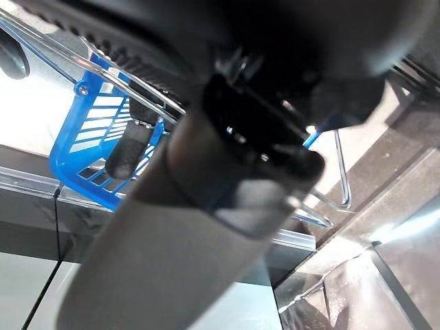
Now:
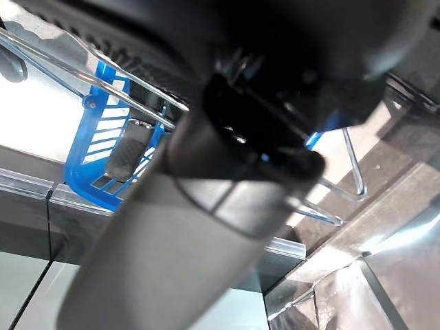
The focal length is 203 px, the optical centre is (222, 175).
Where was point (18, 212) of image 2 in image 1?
[26, 212]
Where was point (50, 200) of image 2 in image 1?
[58, 199]
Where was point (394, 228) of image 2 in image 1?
[405, 216]
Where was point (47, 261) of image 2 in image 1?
[55, 262]
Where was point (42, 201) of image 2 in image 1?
[49, 200]
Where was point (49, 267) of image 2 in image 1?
[58, 268]
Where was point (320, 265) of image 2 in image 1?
[330, 256]
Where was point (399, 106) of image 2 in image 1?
[408, 93]
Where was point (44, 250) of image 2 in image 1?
[52, 250]
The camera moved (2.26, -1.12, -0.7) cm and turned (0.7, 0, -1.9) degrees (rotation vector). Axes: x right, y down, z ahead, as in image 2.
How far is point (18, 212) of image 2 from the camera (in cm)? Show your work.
Same point in image 1: (26, 212)
Lens distortion: small
Corrected for the turn = (26, 212) rotated by (-0.7, 0, 1.9) degrees = (24, 208)
Disparity in x = 24 - 18 = 6 px, too small to triangulate
Depth by eye: about 49.9 cm
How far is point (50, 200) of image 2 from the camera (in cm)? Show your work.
Same point in image 1: (58, 199)
Lens distortion: small
Corrected for the turn = (58, 199) rotated by (-0.7, 0, 1.9) degrees = (57, 196)
Disparity in x = 57 - 50 = 7 px, too small to triangulate
Depth by eye: about 48.6 cm
